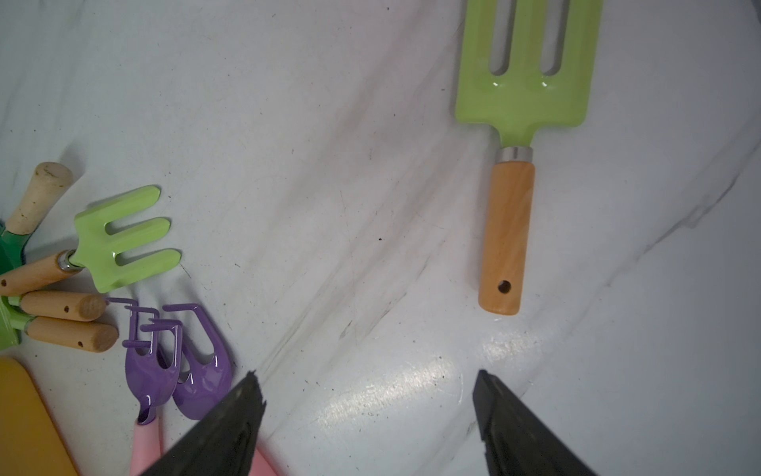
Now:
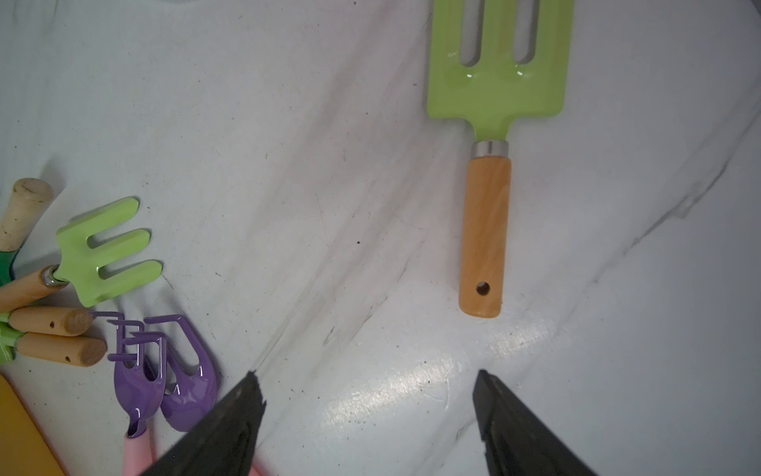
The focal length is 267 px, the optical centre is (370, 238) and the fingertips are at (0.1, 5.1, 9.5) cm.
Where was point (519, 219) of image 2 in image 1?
[539, 222]
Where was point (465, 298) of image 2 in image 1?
[485, 295]
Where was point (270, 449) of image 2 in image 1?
[281, 439]
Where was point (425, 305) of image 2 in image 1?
[443, 302]
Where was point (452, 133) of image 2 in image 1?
[478, 138]
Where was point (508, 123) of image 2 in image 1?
[533, 130]
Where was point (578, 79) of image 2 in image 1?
[600, 92]
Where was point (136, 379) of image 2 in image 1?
[148, 367]
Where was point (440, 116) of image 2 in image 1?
[467, 121]
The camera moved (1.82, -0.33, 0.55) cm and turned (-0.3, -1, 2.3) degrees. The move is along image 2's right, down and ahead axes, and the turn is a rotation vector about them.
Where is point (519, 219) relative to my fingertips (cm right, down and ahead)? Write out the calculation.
Same point in image 1: (539, 222)
Lens distortion: small
Without the rotation = (539, 222) rotated by (0.3, 1, -2.3) degrees = (545, 213)
Shift in x = 545 - 519 = 26 px
Pixels from centre = 545 - 370 = 175 px
Depth = (focal length * move right - pixels from centre * move ahead) / shift = (267 * 1.82 - 175 * 0.55) / 26 = (485.94 - 96.25) / 26 = 389.69 / 26 = 15.0 cm
Right of the camera = (x - centre x) * depth / focal length = (519 - 370) * 15.0 / 267 = 8.4 cm
Down from the camera = (y - centre y) * depth / focal length = (219 - 238) * 15.0 / 267 = -1.1 cm
From the fingertips = (right, down, depth) - fingertips = (8.4, -1.1, 15.0) - (0.1, 5.1, 9.5) = (8.3, -6.2, 5.5) cm
Between the fingers? no
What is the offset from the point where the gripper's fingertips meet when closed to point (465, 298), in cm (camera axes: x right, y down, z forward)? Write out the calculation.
Same point in image 1: (485, 295)
Lens distortion: small
Without the rotation = (485, 295) rotated by (0.3, 1, -2.3) degrees = (493, 289)
Shift in x = 493 - 465 = 28 px
Pixels from centre = 493 - 370 = 123 px
Depth = (focal length * move right - pixels from centre * move ahead) / shift = (267 * 1.82 - 123 * 0.55) / 28 = (485.94 - 67.65) / 28 = 418.29 / 28 = 14.9 cm
Right of the camera = (x - centre x) * depth / focal length = (465 - 370) * 14.9 / 267 = 5.3 cm
Down from the camera = (y - centre y) * depth / focal length = (298 - 238) * 14.9 / 267 = 3.3 cm
From the fingertips = (right, down, depth) - fingertips = (5.3, 3.3, 14.9) - (0.1, 5.1, 9.5) = (5.2, -1.8, 5.4) cm
Between the fingers? no
